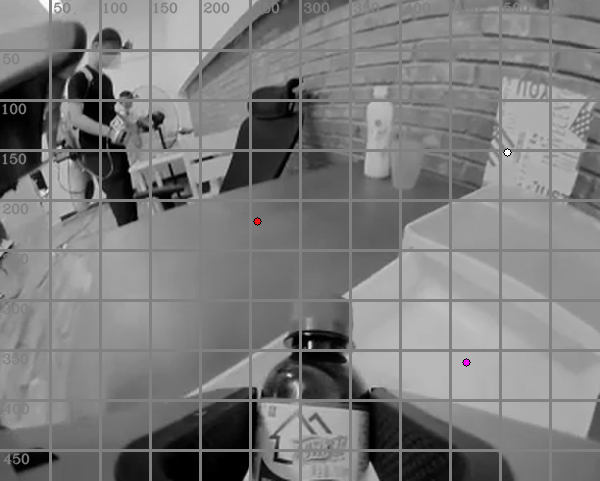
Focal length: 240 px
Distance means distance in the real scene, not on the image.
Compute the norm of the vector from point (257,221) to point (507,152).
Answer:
Looks like 50.3 cm.
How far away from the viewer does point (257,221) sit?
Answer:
About 46.3 cm.
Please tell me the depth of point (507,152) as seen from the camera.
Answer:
Around 37.5 cm.
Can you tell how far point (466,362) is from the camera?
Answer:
Close to 15.1 cm.
